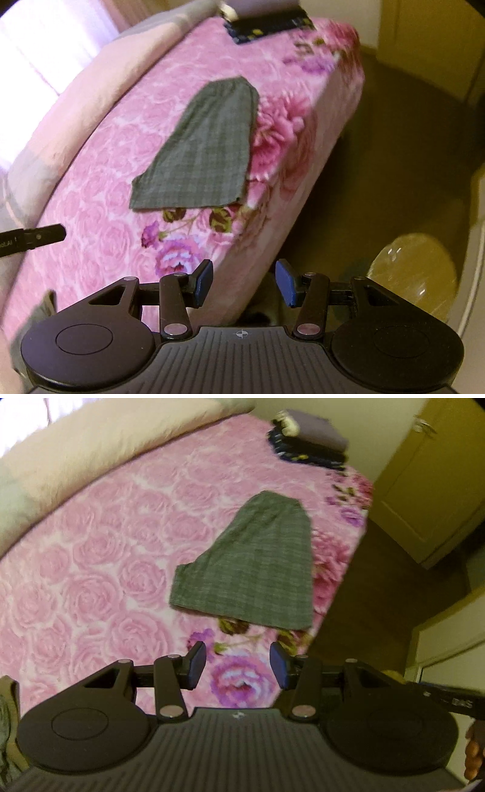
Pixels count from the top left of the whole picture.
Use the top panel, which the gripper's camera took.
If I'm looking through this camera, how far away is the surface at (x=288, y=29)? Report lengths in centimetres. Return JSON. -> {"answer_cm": 65.6}
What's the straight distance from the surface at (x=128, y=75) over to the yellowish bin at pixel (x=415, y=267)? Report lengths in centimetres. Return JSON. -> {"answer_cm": 118.2}
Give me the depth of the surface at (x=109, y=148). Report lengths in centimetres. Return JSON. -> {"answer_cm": 65.5}
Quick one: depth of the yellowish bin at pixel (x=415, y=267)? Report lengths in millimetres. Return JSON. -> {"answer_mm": 403}
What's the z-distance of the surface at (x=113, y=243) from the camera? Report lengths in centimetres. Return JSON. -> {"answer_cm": 48.9}
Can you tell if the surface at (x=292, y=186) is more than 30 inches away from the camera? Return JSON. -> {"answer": false}
